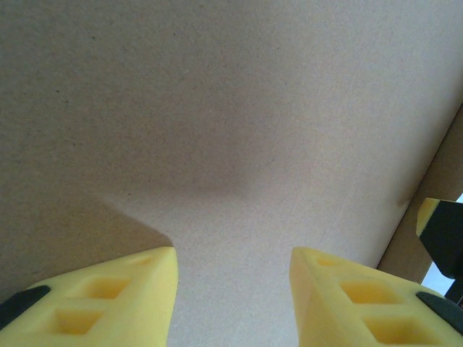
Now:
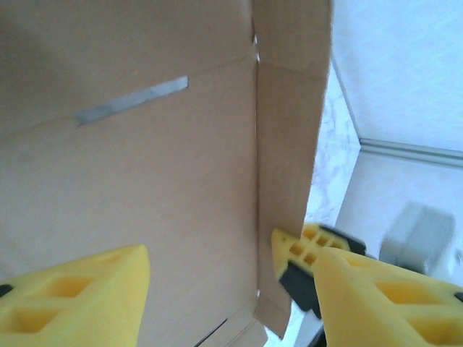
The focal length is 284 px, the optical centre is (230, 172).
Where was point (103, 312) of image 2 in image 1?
on the gripper
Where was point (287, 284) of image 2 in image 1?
moved
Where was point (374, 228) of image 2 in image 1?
out of view
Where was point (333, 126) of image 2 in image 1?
out of view
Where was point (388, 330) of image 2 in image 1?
on the gripper
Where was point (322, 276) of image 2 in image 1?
on the gripper
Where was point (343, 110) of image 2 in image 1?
out of view
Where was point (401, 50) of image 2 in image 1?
out of view
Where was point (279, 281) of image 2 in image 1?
moved
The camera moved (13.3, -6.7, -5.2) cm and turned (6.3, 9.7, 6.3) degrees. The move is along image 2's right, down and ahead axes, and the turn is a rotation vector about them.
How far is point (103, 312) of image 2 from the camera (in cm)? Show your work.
In image 1: it moves with the camera, so can't triangulate
Depth by eye ≈ 6.4 cm
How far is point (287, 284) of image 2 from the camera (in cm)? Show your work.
In image 1: it moved, so can't triangulate
Depth by eye ≈ 22.5 cm
